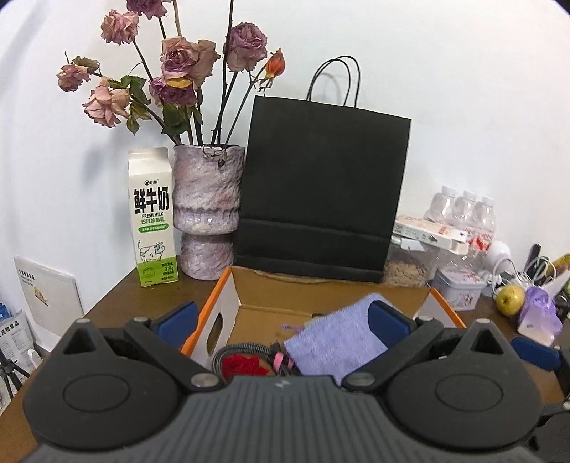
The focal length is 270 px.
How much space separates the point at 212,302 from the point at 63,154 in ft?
2.103

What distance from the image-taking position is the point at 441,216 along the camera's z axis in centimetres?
49.7

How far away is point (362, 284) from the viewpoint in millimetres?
384

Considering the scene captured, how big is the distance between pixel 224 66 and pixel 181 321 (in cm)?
33.3

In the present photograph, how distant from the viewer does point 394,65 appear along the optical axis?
1.398 feet

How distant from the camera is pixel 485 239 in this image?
479 mm

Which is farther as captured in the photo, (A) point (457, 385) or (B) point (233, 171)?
(B) point (233, 171)

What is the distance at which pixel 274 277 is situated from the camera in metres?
0.388

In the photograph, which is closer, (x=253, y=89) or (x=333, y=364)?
(x=333, y=364)

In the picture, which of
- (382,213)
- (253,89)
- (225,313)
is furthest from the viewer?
(253,89)

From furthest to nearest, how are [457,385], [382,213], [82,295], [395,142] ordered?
[82,295] → [382,213] → [395,142] → [457,385]

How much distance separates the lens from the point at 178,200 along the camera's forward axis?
1.369 ft

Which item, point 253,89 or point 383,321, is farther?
point 253,89

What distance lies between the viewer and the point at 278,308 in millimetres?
408

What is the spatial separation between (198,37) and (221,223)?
1.333 feet

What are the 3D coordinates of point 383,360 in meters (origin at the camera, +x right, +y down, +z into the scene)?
(0.029, 0.036, 0.068)

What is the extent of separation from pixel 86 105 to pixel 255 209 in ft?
1.035

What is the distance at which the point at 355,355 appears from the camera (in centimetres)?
26.4

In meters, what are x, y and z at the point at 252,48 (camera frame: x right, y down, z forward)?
(-0.039, -0.243, 0.277)

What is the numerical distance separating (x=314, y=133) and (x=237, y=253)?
235mm

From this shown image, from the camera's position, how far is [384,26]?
0.395 metres

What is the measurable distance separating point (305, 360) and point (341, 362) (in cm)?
3.9

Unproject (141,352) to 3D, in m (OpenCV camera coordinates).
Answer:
(-0.047, 0.038, 0.073)
